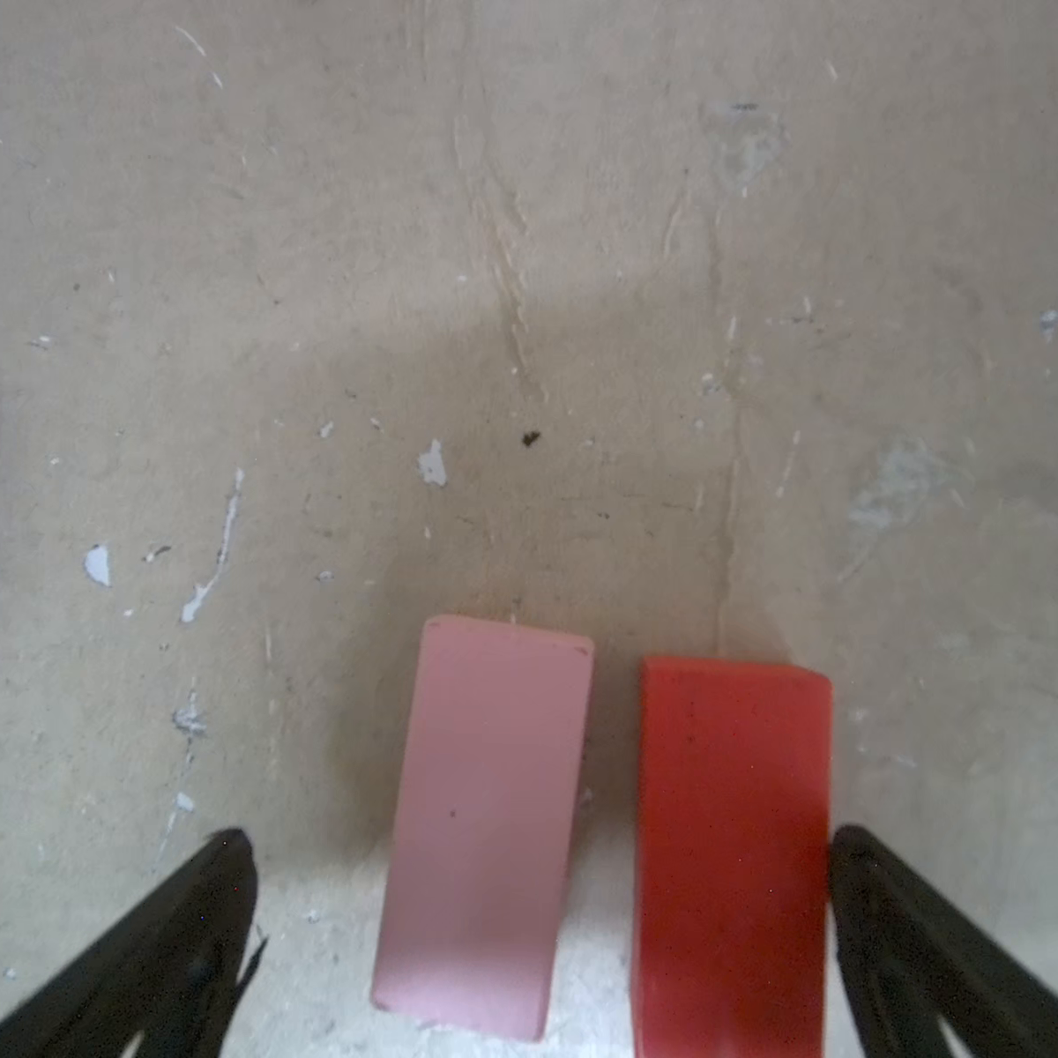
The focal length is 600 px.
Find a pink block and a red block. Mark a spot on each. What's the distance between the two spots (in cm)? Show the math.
Pink block: at (477, 879), depth ≈ 9.6 cm
Red block: at (735, 740), depth ≈ 9.3 cm
Gap in the image plane ≈ 4.6 cm
Depth gap = 9.6 − 9.3 = 0.3 cm
Distance = √(gap in the image plane² + depth gap²) = √(4.6² + 0.3²) = 4.6 cm
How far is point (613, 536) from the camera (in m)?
0.115
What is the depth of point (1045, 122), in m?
0.115
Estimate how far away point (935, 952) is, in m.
0.068
